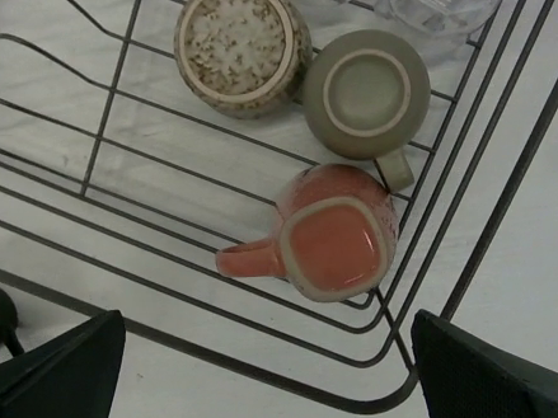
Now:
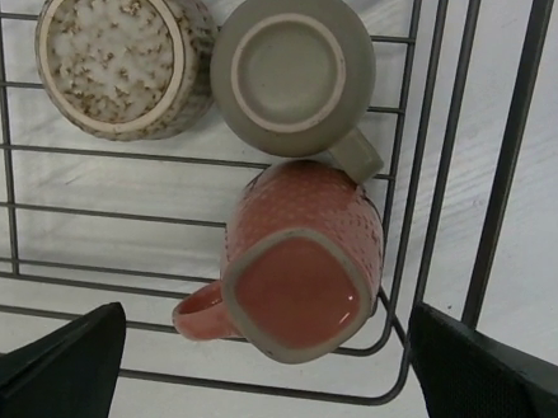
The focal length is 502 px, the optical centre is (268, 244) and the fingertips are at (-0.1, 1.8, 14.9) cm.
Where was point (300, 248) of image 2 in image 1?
[348, 214]
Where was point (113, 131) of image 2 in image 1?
[217, 98]
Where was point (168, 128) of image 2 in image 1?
[256, 110]
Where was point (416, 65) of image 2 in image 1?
[454, 119]
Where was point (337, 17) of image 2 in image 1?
[412, 64]
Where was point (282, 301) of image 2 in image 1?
[322, 251]
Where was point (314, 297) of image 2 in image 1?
[347, 254]
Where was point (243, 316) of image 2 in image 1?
[290, 255]
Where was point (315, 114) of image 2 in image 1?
[378, 128]
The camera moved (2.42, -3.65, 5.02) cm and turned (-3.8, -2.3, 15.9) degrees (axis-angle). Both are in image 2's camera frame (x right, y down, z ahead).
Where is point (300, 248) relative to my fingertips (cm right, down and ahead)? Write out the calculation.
Same point in image 1: (348, 214)
Lens distortion: small
With the camera's turn undone = (348, 214) rotated by (3.8, 2.3, -15.9) degrees = (353, 157)
Disparity in y = 157 - 248 = -91 px
Pixels from centre = 157 - 244 = -87 px
Depth = (focal length * move down - pixels from centre * move ahead) / disparity = (502 * (-3.65) - (-87) * 5.02) / (-91) = (-1832.3 - (-436.74)) / (-91) = -1395.56 / (-91) = 15.3 cm
Right of the camera = (x - centre x) * depth / focal length = (300 - 268) * 15.3 / 502 = 1.0 cm
Down from the camera = (y - centre y) * depth / focal length = (248 - 244) * 15.3 / 502 = 0.1 cm
Offset = (right, down, depth) - fingertips = (1.0, 0.1, 15.3) - (-0.1, 1.8, 14.9) = (1.1, -1.7, 0.4) cm
Between the fingers? maybe
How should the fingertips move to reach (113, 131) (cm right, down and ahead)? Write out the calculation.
Same point in image 1: (217, 98)
Lens distortion: small
With the camera's turn undone = (217, 98) rotated by (3.8, 2.3, -15.9) degrees = (193, 80)
Disparity in x = 193 - 113 = 80 px
Pixels from centre = 193 - 268 = -75 px
Depth = (focal length * move right - pixels from centre * move ahead) / disparity = (502 * 2.42 - (-75) * 5.02) / 80 = (1214.84 - (-376.5)) / 80 = 1591.34 / 80 = 19.9 cm
Right of the camera = (x - centre x) * depth / focal length = (113 - 268) * 19.9 / 502 = -6.1 cm
Down from the camera = (y - centre y) * depth / focal length = (131 - 244) * 19.9 / 502 = -4.5 cm
Offset = (right, down, depth) - fingertips = (-6.1, -4.5, 19.9) - (-0.1, 1.8, 14.9) = (-6.0, -6.3, 5.0) cm
Between the fingers? no
